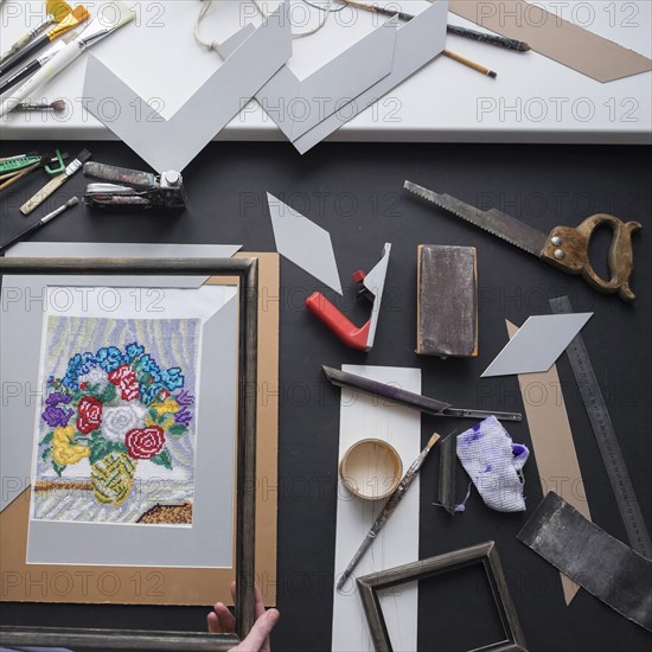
Seen from the camera, the roll of masking tape at (371, 468) lies at a depth of 131 cm.
Seen from the camera, the white mat board offcut at (537, 344) lies at a depth of 134 cm.
Seen from the camera, the paintbrush at (388, 510) lies at a depth of 130 cm.
Seen from the camera, the wooden pencil at (470, 63) lies at a depth of 133 cm.
Seen from the camera, the spot at pixel (301, 377) lies at a depth of 133 cm.
Seen from the camera, the spot at pixel (628, 190) lies at a depth of 136 cm.
